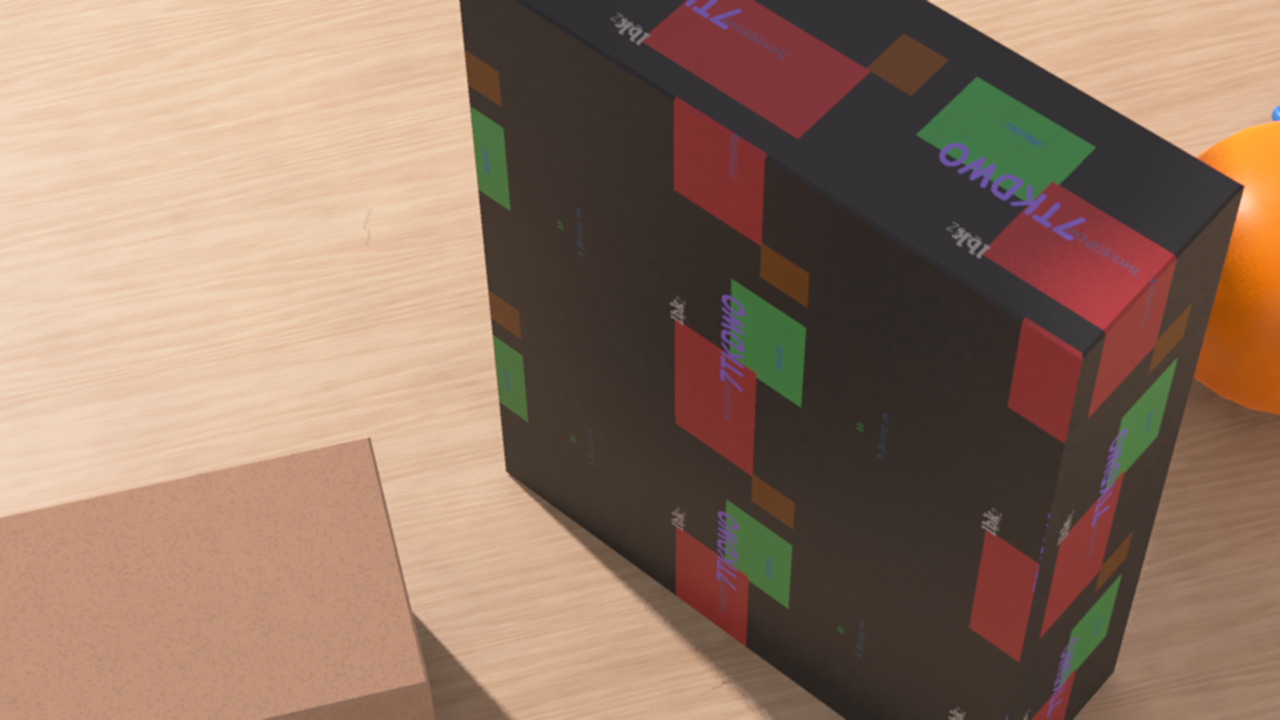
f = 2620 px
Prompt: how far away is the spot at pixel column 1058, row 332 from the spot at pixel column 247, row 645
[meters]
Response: approx. 0.218 metres

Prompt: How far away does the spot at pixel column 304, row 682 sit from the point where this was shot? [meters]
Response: approx. 0.617 metres

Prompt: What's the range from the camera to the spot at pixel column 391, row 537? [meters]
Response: approx. 0.640 metres

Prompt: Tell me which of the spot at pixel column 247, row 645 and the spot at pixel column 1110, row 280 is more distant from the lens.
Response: the spot at pixel column 247, row 645

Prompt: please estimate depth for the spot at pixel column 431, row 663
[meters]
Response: approx. 0.708 metres

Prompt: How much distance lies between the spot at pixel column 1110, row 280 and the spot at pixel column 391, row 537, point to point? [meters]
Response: approx. 0.202 metres

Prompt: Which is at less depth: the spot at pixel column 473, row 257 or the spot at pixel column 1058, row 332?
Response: the spot at pixel column 1058, row 332

